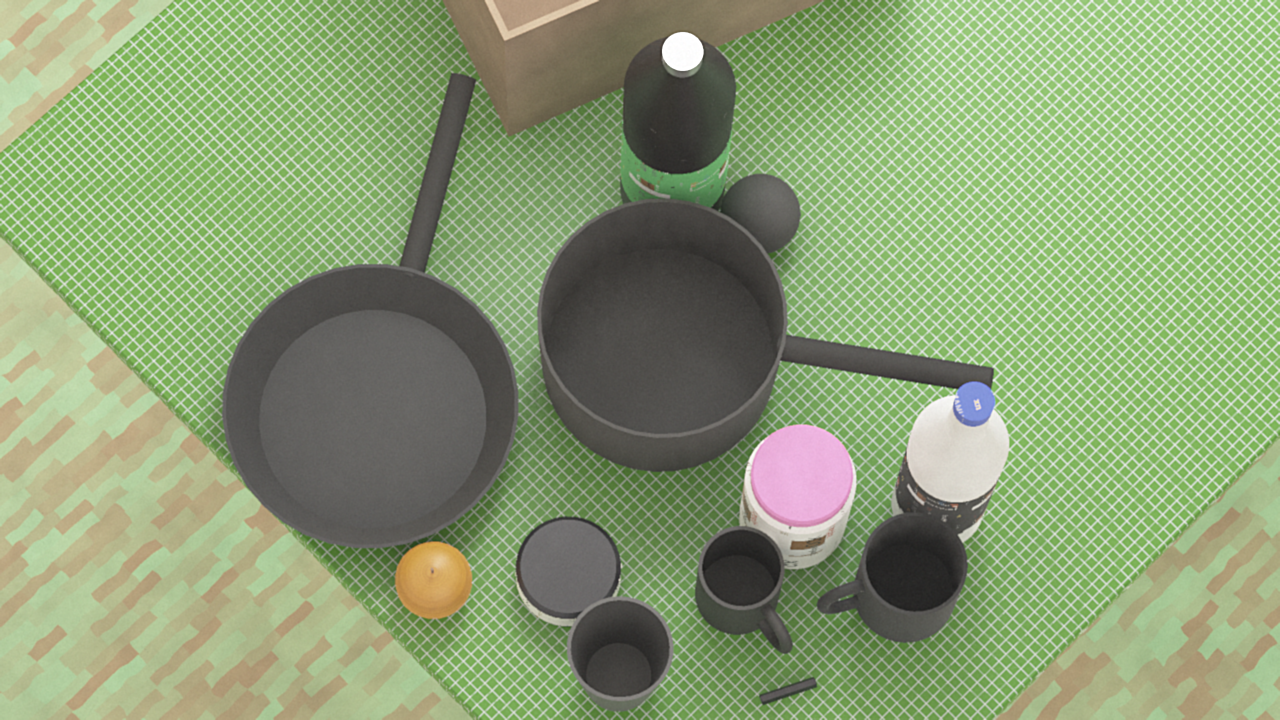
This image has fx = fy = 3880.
| depth at the pan at [375, 388] | 3.18 m |
| sensor-to-point [298, 415] distance | 3.18 m |
| Euclidean distance the pan at [375, 388] to the bottle at [677, 122] | 0.37 m |
| the cup at [620, 652] to point [487, 603] straight line | 0.12 m |
| point [298, 415] to point [624, 683] dist | 0.35 m |
| range to the bottle at [677, 122] | 2.99 m |
